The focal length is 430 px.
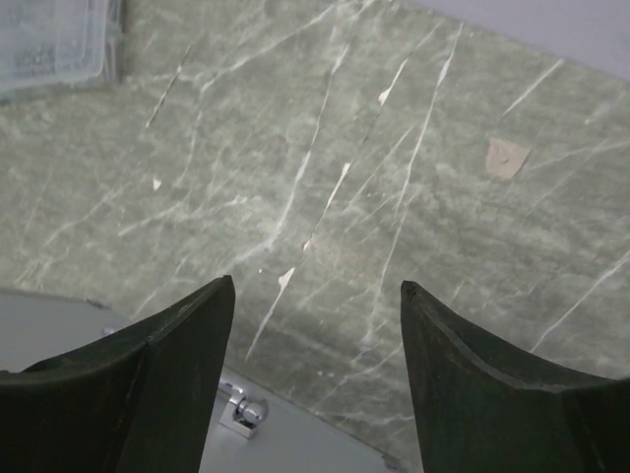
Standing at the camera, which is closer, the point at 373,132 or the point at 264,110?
the point at 373,132

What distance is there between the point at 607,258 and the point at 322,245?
237 millimetres

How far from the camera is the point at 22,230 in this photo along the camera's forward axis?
50.8 centimetres

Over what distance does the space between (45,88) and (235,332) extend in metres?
0.357

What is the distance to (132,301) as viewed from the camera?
454 mm

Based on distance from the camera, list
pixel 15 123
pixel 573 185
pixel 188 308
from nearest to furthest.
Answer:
1. pixel 188 308
2. pixel 573 185
3. pixel 15 123

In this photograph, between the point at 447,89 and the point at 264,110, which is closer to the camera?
the point at 447,89

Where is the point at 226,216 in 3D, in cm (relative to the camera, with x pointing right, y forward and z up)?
(-8.8, 43.1, 2.0)

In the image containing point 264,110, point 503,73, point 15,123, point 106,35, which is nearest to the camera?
point 503,73

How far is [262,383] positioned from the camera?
0.404m

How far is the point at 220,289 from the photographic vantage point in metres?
0.135

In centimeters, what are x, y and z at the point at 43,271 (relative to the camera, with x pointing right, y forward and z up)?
(-30.7, 49.2, -4.0)

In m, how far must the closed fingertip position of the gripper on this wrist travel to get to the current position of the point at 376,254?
0.241

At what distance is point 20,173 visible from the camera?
1.695ft

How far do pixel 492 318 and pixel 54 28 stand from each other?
54.4cm

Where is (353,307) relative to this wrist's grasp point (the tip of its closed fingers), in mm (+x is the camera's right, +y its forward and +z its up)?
(35, 236, -46)

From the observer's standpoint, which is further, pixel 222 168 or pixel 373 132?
pixel 222 168

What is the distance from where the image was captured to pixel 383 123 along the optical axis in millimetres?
393

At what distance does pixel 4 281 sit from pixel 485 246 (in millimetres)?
532

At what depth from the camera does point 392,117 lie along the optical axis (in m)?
0.391

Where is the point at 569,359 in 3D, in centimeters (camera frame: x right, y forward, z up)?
(20.3, 33.1, -9.8)

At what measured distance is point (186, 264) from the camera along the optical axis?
17.30 inches

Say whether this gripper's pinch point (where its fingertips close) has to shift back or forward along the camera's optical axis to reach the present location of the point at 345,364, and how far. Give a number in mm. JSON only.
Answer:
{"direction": "forward", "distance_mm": 233}

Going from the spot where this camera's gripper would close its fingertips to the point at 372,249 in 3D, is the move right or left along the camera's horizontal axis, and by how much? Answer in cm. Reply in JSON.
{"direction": "right", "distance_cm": 5.2}

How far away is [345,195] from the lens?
397 mm

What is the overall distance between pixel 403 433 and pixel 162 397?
1.059 feet

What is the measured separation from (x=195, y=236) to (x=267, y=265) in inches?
3.33
